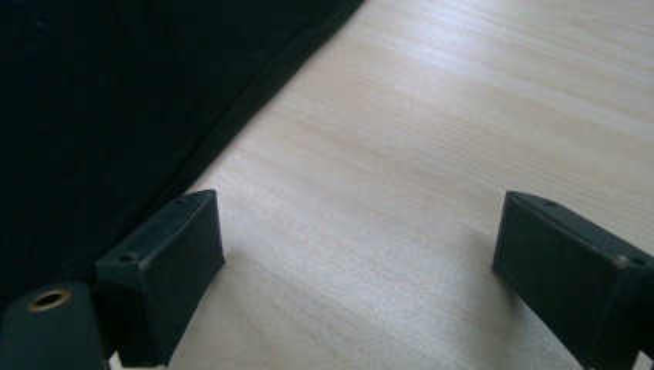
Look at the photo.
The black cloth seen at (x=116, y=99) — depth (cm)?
13.9cm.
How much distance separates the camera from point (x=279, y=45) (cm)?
15.5cm.
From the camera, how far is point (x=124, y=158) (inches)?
4.9in.
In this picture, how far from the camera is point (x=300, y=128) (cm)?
13.5cm.
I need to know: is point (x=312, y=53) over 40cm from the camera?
No.
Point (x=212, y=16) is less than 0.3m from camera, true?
Yes.
